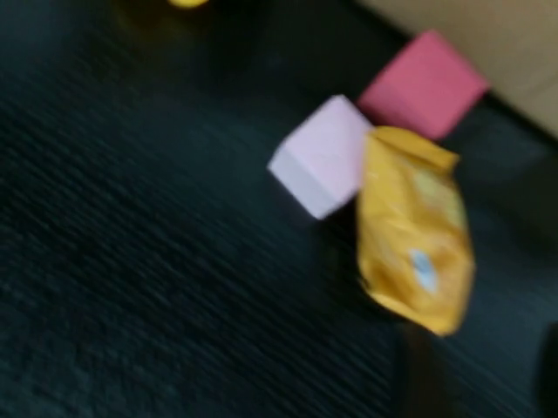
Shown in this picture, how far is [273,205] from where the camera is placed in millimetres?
257

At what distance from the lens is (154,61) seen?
26.0 centimetres

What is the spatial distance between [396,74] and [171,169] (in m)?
0.114

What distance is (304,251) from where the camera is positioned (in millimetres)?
255

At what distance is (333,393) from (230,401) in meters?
0.047

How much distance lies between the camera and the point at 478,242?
27.8cm

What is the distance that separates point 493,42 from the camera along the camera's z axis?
0.243 meters

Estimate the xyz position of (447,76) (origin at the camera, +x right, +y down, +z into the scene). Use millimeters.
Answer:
(81, -69, 253)

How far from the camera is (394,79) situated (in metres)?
0.247

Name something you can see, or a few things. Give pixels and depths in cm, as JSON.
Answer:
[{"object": "snack", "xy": [414, 230], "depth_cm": 21.9}, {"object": "pale pink cube", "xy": [322, 157], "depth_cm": 22.9}]

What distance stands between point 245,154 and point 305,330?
0.090 m

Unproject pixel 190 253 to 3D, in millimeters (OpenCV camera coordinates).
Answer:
(-40, 15, 243)

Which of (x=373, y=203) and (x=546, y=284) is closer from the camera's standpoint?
(x=373, y=203)

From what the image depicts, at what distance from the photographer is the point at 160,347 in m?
0.231

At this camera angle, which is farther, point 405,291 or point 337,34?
point 337,34

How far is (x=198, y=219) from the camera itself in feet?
0.812

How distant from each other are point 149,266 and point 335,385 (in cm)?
10.1
